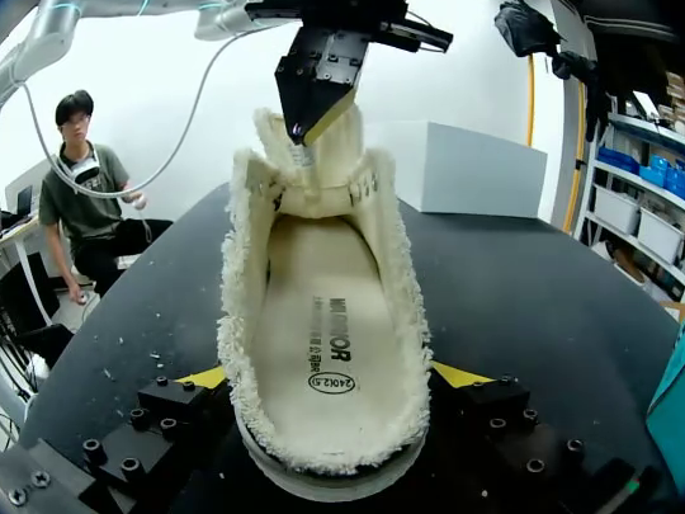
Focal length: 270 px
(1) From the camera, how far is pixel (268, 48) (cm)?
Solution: 113.6 cm
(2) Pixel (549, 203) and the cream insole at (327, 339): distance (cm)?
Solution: 234.3 cm
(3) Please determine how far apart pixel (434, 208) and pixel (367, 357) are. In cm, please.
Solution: 34.7 cm
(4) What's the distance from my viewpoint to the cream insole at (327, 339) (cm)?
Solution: 11.8 cm
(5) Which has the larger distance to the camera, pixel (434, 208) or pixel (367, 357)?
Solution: pixel (434, 208)
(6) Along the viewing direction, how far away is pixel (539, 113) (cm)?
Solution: 152.8 cm
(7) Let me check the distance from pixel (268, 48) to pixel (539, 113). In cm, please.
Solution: 207.3 cm
